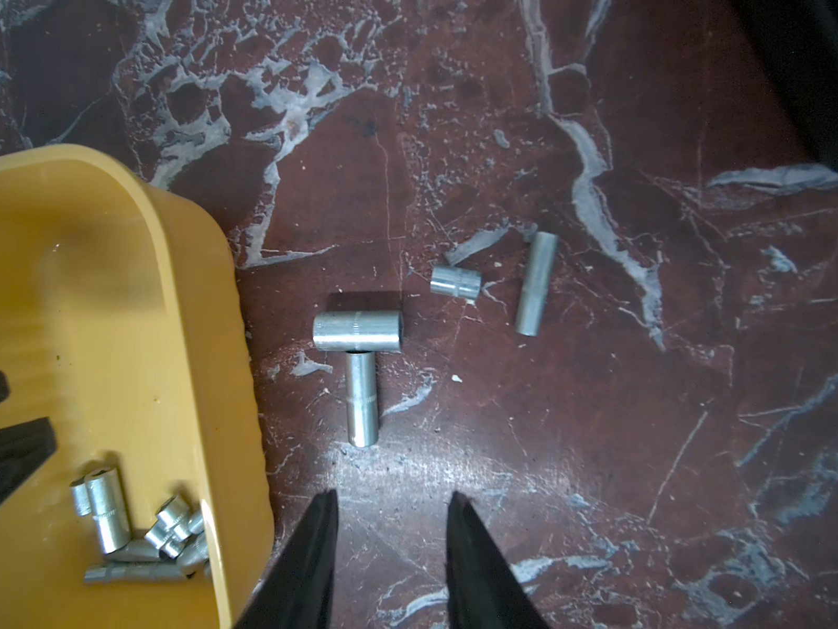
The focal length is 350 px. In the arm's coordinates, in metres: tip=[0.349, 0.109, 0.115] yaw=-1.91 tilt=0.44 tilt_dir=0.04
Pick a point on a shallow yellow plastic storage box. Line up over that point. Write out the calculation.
Shallow yellow plastic storage box: at (66, 273)
Spot straight below the gripper: (422, 396)
Gap right in the image ≈ -0.232 m
Gap up in the image ≈ 0.062 m
Image right, in the arm's axes = (cos(yaw), sin(yaw)) = (cos(-1.91), sin(-1.91)) = (-0.333, -0.943)
Image up, in the arm's axes = (-sin(yaw), cos(yaw)) = (0.943, -0.333)
Move = gap right × image right + gap up × image up = -0.232 × (-0.333, -0.943) + 0.062 × (0.943, -0.333) = (0.136, 0.198) m
Target = tip + move = (0.349, 0.109) + (0.136, 0.198) = (0.485, 0.307) m
Length of the move = √(0.136² + 0.198²) = 0.240 m
Lined up before the move (within 0.02 m)? 0.240 ≥ 0.02, so no
